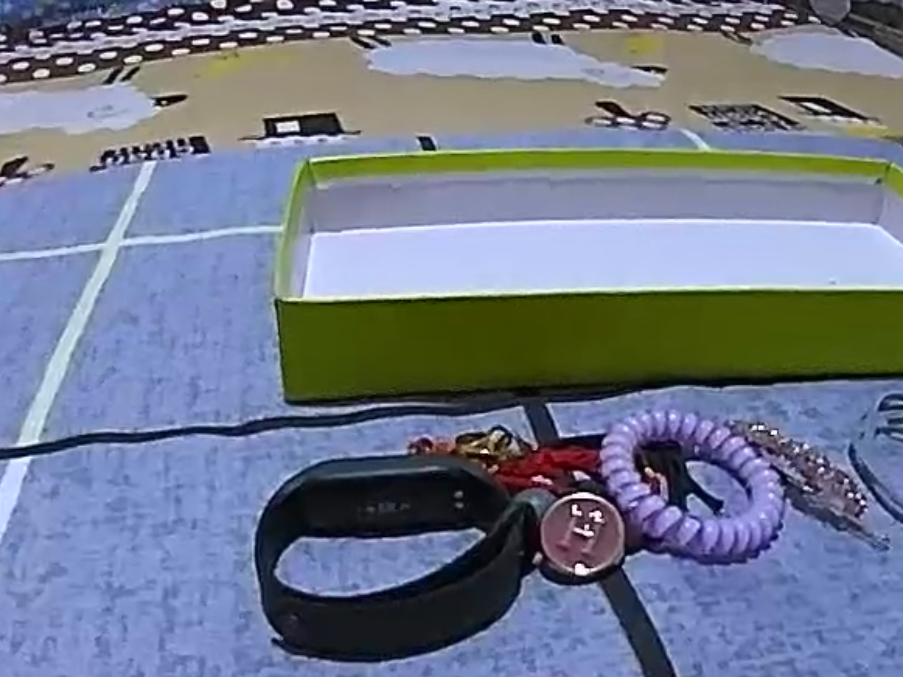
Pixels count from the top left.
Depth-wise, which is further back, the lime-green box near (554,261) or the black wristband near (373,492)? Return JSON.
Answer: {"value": "lime-green box"}
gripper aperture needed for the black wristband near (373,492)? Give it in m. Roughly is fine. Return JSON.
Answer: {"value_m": 0.07}
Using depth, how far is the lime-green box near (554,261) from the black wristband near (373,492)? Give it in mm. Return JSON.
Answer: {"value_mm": 178}
